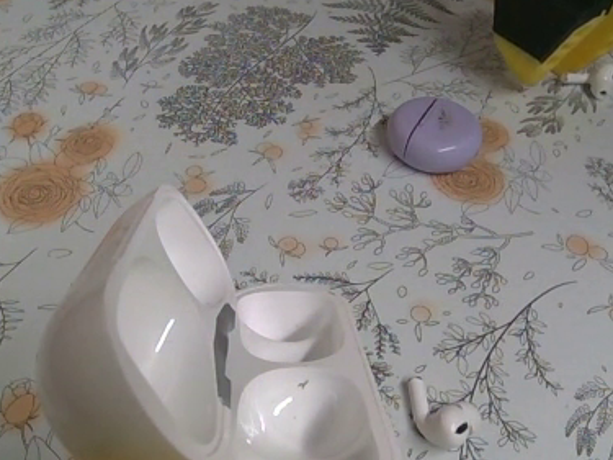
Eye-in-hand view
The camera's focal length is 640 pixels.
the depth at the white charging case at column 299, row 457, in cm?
7.3cm.
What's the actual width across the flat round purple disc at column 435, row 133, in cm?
Something like 5.0cm.
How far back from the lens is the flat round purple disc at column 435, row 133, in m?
0.326m or so.
